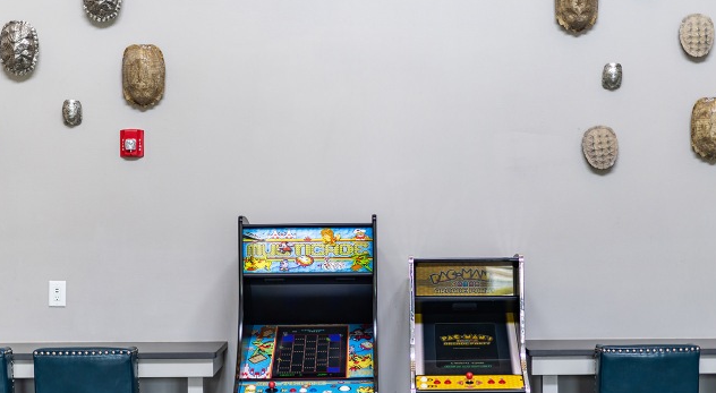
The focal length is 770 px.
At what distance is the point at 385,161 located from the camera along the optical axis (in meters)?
3.99

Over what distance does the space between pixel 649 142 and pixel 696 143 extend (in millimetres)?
227

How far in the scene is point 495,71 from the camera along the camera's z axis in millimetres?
3976

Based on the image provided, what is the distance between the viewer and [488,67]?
157 inches

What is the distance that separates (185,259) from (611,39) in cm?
246

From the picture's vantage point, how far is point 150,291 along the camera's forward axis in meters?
4.00

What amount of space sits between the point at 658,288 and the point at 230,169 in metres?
2.28

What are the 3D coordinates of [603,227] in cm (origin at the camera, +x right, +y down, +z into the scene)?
(126, 16, 394)

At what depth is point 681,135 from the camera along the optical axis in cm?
393

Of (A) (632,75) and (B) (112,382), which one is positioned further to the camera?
(A) (632,75)

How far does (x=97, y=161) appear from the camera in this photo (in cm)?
403

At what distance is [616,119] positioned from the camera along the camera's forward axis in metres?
3.94

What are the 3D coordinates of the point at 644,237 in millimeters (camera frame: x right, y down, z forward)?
(1467, 209, 3928)

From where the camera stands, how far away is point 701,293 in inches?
154

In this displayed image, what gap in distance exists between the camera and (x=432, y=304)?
360 centimetres

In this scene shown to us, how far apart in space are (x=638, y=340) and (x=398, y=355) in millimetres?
1226

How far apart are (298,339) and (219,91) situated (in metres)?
1.36

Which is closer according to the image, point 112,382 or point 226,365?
point 112,382

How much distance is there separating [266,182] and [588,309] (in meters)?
1.78

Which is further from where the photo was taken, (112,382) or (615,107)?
(615,107)

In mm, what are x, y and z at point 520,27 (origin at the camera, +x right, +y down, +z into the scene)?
(837, -869, 3980)
